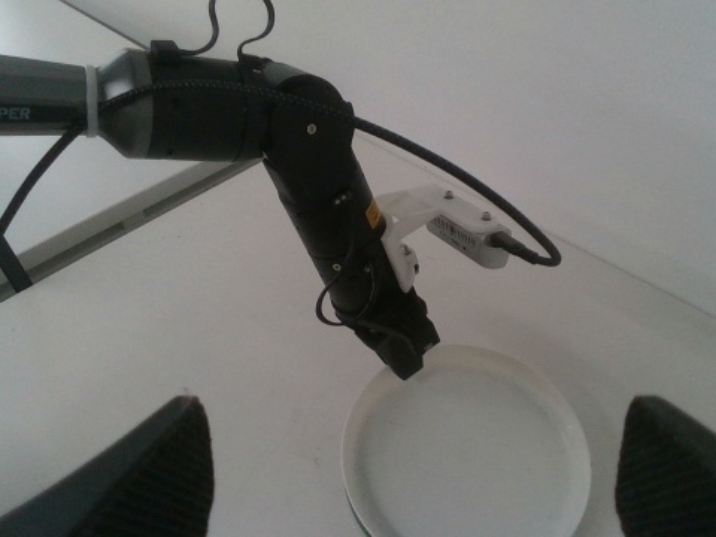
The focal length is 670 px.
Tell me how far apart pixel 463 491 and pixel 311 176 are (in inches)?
10.70

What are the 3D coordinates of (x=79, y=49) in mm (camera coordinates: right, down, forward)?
(-449, -353, 1112)

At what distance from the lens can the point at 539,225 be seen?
2.374 feet

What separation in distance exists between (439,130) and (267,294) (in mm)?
274

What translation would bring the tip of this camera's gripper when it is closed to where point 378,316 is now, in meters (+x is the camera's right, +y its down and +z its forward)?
(0.003, 0.002, 0.348)

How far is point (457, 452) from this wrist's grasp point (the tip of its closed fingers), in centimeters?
43.6

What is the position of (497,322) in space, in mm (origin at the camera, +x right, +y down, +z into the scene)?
(131, 51, 631)

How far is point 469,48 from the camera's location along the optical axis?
0.666 meters

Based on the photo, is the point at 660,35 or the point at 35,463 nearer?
the point at 660,35

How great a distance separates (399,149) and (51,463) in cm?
51.1

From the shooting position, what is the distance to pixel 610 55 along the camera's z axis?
553mm

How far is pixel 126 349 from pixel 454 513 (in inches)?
13.46

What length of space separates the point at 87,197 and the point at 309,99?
53.6cm

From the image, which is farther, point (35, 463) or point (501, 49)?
point (501, 49)

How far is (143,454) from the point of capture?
0.094 m

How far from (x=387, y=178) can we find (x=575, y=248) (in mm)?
237

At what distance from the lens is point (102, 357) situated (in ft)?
2.111

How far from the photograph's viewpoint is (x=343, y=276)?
448 mm

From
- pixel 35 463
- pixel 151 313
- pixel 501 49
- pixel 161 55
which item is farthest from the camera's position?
pixel 151 313

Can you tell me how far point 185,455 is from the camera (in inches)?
4.11

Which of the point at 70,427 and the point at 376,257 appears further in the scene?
the point at 70,427

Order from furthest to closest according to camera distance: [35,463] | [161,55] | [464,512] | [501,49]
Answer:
1. [501,49]
2. [35,463]
3. [464,512]
4. [161,55]

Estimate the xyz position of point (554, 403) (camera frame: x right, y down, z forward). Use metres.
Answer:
(0.160, 0.110, 0.548)

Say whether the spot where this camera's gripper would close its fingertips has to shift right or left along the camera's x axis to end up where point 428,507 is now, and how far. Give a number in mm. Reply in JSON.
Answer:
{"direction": "right", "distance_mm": 42}

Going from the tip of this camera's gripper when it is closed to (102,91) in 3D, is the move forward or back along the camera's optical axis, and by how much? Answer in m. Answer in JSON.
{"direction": "forward", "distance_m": 0.229}

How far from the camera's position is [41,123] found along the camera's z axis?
1.092ft

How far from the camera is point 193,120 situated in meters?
0.353
